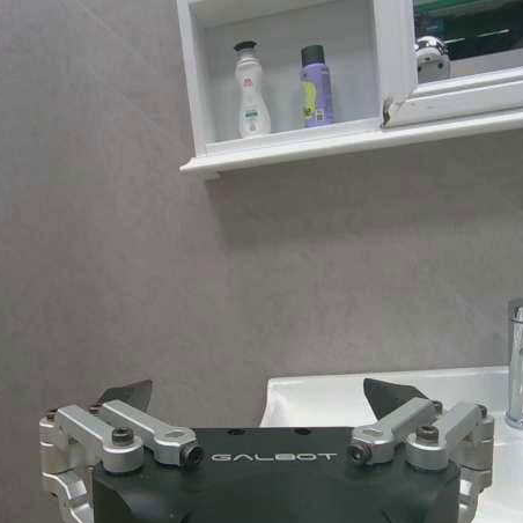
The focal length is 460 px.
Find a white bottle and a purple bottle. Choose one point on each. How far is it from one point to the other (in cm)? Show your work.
White bottle: at (255, 124), depth ≈ 69.3 cm
Purple bottle: at (315, 74), depth ≈ 66.2 cm
Offset in the image plane ≈ 10.7 cm
Depth offset = 69.3 - 66.2 = 3.1 cm
Distance = sqrt(offset in the image plane^2 + depth offset^2) = sqrt(10.7^2 + 3.1^2) = 11.1 cm
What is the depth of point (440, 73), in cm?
62.7
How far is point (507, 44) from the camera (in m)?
0.624
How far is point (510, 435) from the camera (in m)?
0.662
